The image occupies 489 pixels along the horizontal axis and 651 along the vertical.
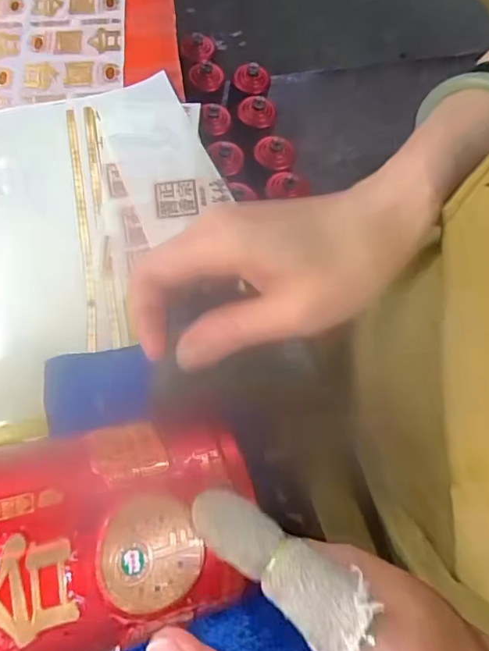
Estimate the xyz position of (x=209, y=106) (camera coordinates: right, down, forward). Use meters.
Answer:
(-0.068, -0.441, 0.927)

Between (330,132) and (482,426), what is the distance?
3.751 ft

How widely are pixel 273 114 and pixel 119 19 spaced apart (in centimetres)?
59.9

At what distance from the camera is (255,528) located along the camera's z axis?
19.9cm

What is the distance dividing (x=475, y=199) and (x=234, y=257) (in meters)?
0.100

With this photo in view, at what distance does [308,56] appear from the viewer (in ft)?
5.272

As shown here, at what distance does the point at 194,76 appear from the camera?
3.255 feet

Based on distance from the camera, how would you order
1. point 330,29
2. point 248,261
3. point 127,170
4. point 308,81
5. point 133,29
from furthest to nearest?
point 330,29, point 308,81, point 133,29, point 127,170, point 248,261

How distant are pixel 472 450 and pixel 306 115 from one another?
3.730ft

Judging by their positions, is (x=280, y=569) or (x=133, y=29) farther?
(x=133, y=29)

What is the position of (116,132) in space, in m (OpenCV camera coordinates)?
(-0.104, -0.158, 0.371)

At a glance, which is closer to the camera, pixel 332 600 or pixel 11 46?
pixel 332 600

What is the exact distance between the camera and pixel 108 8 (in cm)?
42.3

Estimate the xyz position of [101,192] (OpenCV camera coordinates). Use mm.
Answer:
(-110, -103, 356)

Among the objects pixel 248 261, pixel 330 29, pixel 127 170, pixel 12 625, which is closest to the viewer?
pixel 12 625

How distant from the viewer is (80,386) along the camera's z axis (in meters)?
0.284

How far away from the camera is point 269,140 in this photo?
91.4 centimetres

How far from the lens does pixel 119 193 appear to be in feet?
1.172

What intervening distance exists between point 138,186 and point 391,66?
3.937 ft

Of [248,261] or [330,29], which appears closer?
[248,261]

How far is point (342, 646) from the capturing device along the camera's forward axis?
18.3 cm

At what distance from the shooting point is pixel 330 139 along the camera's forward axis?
1.215 metres
